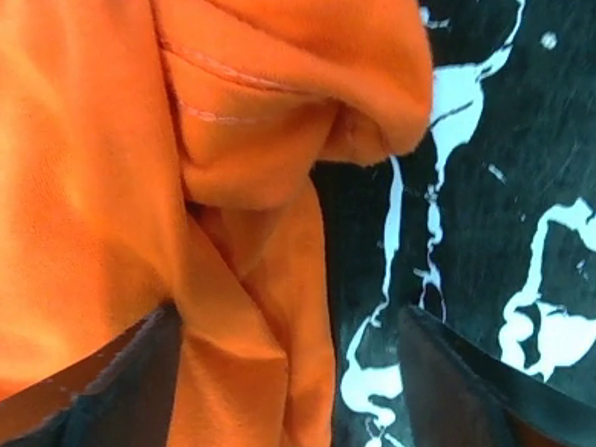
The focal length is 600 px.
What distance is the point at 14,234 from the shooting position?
0.126 meters

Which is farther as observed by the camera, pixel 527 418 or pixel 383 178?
pixel 383 178

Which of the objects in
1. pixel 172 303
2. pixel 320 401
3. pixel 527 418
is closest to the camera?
pixel 527 418

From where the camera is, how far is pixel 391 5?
10.6cm

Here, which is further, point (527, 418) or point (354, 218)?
point (354, 218)

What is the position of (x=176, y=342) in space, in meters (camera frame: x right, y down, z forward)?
(-0.028, 0.027, 0.137)

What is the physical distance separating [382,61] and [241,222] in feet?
0.145

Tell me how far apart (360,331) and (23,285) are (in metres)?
0.082

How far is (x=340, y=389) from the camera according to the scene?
0.534 feet

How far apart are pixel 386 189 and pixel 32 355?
0.092 meters

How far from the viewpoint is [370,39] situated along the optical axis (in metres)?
0.107

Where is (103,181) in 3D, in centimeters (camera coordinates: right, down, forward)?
(-3.9, -0.8, 11.9)

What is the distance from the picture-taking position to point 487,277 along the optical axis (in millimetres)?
143

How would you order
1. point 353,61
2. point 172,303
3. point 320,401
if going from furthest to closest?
point 320,401 > point 172,303 > point 353,61

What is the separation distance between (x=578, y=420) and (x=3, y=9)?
4.68 inches

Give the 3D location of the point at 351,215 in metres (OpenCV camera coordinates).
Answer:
(0.013, -0.002, 0.147)

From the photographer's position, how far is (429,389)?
0.115 meters

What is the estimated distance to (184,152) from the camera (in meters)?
0.118

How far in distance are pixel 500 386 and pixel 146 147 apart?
76mm

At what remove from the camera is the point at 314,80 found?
0.107 metres

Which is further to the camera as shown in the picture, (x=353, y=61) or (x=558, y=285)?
(x=558, y=285)

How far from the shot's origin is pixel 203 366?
0.132m

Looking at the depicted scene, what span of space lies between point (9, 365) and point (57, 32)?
7.9cm
